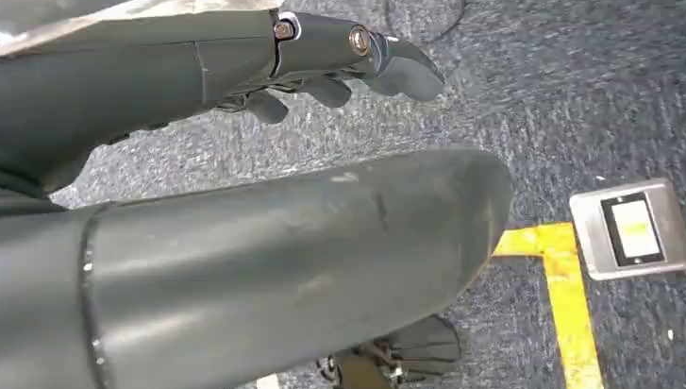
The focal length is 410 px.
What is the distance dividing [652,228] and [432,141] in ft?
0.979

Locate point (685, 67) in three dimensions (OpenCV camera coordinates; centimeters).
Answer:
(43.2, -16.0, 52.0)

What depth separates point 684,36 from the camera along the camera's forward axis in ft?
1.717

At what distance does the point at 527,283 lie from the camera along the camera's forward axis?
559 mm

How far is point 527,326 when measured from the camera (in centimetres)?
55.5

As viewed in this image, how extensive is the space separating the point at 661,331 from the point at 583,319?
83mm

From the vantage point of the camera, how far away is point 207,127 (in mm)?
758

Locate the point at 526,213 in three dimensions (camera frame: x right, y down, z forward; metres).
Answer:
(0.252, 0.027, 0.565)

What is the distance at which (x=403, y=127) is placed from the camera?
63.5 cm

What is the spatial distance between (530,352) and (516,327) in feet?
0.119

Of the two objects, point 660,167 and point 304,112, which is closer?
point 660,167

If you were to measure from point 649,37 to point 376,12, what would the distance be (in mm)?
377

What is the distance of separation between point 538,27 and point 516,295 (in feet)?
1.235

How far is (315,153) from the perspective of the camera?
2.245ft

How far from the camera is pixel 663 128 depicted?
0.521 meters

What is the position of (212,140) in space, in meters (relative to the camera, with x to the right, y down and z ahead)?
(-0.245, -0.102, 0.752)

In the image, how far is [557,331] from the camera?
541 mm

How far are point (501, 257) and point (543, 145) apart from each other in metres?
0.164

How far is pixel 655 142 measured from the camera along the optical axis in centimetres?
52.3

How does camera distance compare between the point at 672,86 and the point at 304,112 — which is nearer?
the point at 672,86

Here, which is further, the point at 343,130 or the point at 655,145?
the point at 343,130
